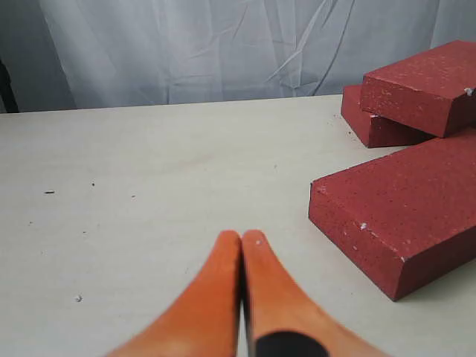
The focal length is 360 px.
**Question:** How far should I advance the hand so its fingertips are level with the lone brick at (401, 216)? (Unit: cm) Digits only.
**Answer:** 18.1

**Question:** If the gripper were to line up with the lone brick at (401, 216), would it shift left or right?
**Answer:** right

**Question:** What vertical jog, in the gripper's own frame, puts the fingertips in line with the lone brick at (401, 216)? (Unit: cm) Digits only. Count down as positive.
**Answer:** 8.4

